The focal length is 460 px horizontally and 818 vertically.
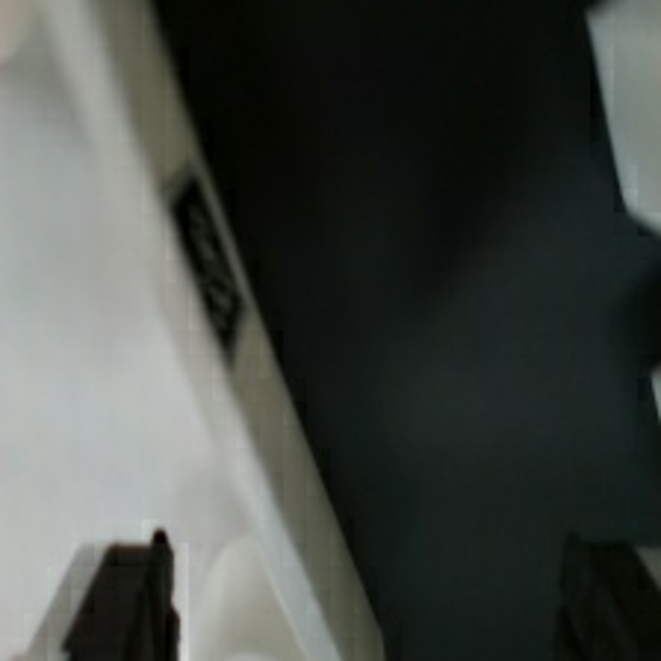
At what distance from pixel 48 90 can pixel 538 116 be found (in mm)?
111

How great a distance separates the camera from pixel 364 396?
0.123 metres

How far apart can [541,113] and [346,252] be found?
1.95 inches

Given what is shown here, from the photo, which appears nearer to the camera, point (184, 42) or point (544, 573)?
point (184, 42)

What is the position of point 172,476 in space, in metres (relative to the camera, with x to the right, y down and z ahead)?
(-0.044, 0.023, 0.125)

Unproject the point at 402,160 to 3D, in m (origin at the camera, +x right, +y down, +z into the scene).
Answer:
(0.016, -0.022, 0.111)

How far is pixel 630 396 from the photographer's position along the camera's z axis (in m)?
0.128

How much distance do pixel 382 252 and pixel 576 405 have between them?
0.060m

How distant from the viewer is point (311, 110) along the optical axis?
0.353 feet

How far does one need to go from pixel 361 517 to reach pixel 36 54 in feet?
0.330

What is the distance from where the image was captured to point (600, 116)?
111mm

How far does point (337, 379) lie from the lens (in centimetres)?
12.2

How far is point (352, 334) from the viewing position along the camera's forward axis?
0.392ft

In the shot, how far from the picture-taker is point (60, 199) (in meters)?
0.108

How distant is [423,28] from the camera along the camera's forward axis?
0.105m

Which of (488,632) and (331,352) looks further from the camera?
(488,632)

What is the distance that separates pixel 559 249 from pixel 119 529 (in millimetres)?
123

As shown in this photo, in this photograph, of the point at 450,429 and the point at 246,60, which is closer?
the point at 246,60

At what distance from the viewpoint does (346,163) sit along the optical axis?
11.1 centimetres

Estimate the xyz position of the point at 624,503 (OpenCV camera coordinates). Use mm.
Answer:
(83, 29, 135)

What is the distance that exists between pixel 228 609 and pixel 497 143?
0.094 meters
